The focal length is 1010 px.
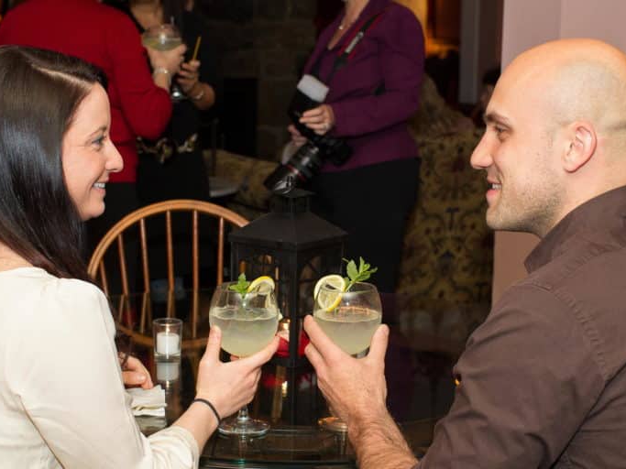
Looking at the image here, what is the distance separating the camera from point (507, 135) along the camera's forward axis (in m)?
1.45

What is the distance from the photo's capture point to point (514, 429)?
3.89 feet

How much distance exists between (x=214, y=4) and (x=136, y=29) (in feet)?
15.8

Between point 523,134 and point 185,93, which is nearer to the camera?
point 523,134

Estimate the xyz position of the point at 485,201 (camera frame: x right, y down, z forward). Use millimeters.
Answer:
(694, -135, 4060)

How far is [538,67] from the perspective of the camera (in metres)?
1.42

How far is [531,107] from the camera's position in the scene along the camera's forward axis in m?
1.40

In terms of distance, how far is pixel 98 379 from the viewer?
129 cm

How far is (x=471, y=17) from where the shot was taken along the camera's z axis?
26.0ft

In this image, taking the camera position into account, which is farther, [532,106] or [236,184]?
[236,184]

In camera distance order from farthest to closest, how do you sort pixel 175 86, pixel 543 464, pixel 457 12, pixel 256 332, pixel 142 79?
pixel 457 12, pixel 175 86, pixel 142 79, pixel 256 332, pixel 543 464

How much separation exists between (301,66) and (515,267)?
4.61 meters

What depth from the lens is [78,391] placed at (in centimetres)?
127

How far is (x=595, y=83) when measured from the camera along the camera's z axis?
136 centimetres

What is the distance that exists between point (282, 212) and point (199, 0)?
6.01 metres

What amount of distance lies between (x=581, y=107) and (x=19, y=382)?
817 millimetres

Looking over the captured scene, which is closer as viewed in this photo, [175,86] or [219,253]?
[219,253]

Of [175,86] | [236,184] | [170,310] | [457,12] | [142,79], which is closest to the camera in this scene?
[170,310]

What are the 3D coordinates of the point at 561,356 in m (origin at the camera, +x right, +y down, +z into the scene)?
(0.29, 0.14, 1.16)

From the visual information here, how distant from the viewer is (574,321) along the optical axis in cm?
118

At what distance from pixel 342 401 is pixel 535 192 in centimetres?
44

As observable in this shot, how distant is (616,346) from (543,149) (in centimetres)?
33

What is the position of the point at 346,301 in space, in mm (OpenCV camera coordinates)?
(55, 110, 1646)
